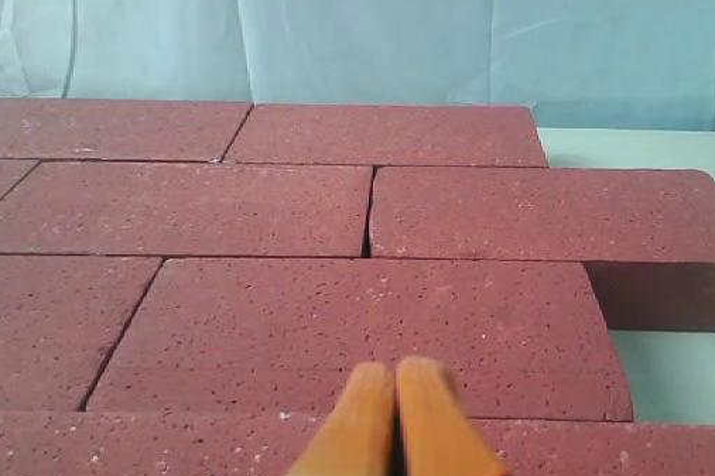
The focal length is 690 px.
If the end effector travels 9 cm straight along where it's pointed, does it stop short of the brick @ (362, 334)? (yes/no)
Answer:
yes
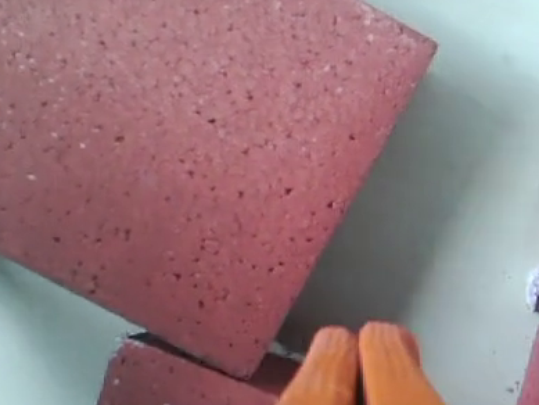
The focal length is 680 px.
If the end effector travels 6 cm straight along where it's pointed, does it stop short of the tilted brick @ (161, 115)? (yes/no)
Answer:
yes
